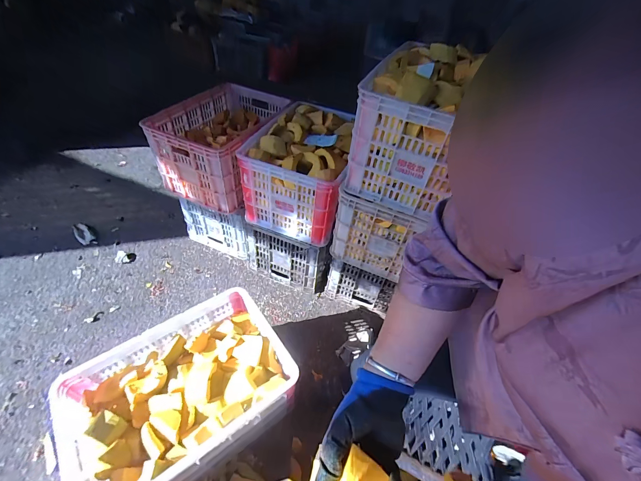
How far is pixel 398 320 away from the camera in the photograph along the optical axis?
1.168 feet

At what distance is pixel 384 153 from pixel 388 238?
266 millimetres

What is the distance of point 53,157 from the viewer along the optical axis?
1841mm

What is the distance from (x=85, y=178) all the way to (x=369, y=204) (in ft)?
5.903

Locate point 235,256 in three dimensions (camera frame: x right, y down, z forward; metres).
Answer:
(-0.406, 0.075, 1.391)

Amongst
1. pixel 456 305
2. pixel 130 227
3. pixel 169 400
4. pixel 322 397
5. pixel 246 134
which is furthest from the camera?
pixel 130 227

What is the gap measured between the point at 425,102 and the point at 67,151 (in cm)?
229.3

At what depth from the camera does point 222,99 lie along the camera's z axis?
4.297 ft

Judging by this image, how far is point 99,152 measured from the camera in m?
1.911

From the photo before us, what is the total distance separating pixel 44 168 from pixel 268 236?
64.89 inches

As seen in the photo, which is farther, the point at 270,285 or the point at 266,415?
the point at 270,285

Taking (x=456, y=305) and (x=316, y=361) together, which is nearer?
(x=456, y=305)

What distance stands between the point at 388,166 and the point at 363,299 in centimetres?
63.7

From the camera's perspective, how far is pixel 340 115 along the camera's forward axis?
3.839 ft

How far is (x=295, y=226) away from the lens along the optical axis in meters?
1.075

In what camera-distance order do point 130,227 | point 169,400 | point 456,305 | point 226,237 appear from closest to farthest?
point 456,305 < point 169,400 < point 226,237 < point 130,227

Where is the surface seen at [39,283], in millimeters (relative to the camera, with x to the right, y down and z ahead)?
(-1202, 182, 1251)

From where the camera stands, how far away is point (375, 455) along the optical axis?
325 millimetres

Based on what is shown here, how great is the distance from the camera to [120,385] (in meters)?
0.783

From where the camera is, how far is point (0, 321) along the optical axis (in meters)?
1.128

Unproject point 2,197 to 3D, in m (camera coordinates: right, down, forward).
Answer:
(-1.692, -0.232, 1.552)

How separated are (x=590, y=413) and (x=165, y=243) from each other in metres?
1.570

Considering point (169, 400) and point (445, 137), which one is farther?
point (169, 400)
